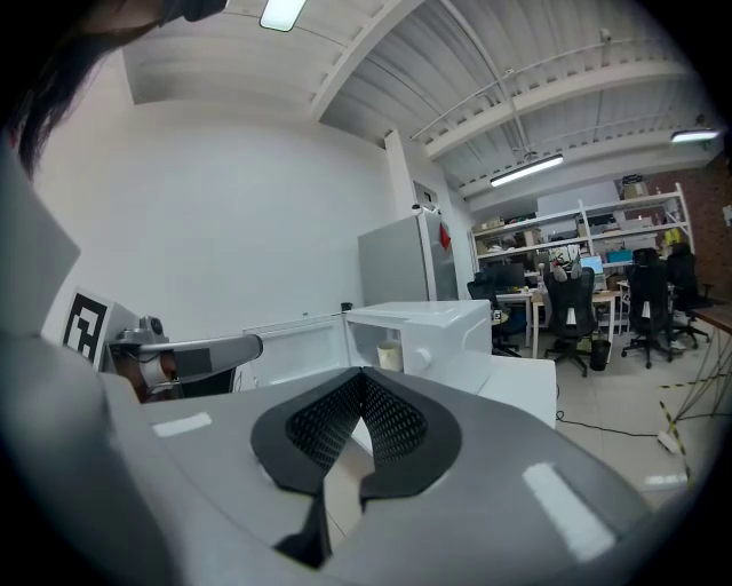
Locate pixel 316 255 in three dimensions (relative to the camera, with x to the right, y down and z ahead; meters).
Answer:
(-0.343, -0.200, 1.151)

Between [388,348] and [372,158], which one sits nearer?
[388,348]

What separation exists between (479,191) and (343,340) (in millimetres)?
3699

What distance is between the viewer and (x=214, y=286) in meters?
0.770

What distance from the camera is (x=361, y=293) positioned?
1336 mm

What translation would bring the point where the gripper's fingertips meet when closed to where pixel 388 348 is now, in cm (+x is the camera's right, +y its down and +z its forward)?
(7.6, 14.6, 41.2)

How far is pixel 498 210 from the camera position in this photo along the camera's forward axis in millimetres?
2961

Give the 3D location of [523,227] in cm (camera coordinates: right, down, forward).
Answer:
(262.8, -96.6, 221.6)

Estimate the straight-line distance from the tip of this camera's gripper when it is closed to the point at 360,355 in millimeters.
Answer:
588

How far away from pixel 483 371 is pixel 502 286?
2626 millimetres

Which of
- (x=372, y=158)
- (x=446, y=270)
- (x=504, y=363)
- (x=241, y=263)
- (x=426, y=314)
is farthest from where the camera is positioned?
(x=372, y=158)

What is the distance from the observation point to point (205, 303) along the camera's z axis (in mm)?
732

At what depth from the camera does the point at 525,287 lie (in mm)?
2005

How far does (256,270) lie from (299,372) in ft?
2.239

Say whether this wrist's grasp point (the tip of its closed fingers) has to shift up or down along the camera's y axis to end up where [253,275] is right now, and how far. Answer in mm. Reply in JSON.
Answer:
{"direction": "up", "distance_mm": 109}

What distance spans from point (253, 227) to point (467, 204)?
3.802 meters

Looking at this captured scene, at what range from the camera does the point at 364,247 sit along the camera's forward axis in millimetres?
1205

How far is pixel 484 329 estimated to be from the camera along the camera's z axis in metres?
0.407

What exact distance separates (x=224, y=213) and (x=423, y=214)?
116.1 cm

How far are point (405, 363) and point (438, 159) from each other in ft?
9.260

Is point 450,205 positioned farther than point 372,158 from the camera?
Yes

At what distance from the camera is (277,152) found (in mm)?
1020

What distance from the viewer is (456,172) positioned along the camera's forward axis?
7.998 feet

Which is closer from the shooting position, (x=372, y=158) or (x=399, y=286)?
(x=399, y=286)

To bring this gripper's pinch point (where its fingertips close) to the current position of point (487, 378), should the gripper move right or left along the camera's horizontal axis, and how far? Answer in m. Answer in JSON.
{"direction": "right", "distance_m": 0.377}

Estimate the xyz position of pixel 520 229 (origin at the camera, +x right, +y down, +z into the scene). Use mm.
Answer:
(2702, -968, 2339)

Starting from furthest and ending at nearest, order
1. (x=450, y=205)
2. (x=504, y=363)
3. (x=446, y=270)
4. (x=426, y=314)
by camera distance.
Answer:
(x=450, y=205), (x=446, y=270), (x=504, y=363), (x=426, y=314)
